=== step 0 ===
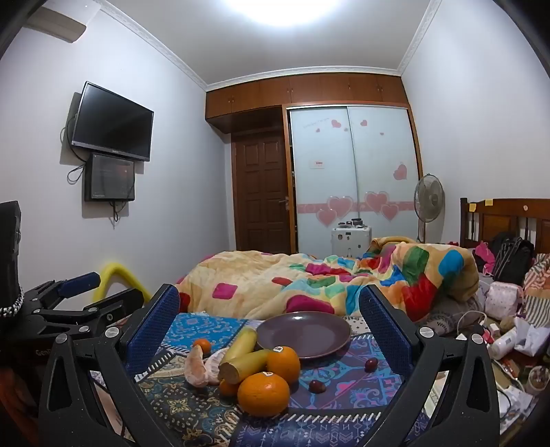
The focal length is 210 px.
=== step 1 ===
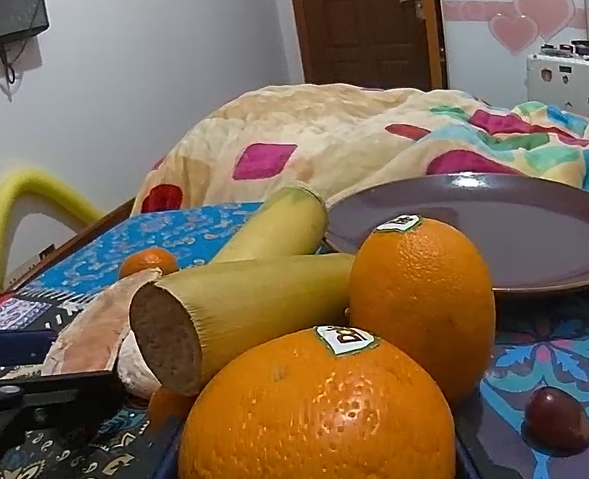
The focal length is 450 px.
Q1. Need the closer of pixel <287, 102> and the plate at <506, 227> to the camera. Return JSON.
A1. {"result": "plate at <506, 227>"}

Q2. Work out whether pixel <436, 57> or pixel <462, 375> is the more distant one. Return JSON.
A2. {"result": "pixel <436, 57>"}

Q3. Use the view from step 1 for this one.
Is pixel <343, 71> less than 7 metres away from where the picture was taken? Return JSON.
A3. {"result": true}

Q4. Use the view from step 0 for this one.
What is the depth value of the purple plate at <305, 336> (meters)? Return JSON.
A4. {"result_m": 0.40}

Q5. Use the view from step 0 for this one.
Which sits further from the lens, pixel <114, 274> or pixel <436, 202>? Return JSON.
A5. {"result": "pixel <436, 202>"}

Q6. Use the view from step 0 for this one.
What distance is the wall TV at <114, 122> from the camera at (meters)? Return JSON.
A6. {"result_m": 1.00}

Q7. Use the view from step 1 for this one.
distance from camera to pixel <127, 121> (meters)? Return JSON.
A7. {"result_m": 1.60}

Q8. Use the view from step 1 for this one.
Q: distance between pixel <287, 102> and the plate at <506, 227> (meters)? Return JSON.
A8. {"result_m": 0.64}

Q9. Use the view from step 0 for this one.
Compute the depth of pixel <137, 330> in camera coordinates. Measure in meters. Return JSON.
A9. {"result_m": 0.07}

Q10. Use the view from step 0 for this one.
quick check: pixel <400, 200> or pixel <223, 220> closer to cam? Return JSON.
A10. {"result": "pixel <400, 200>"}

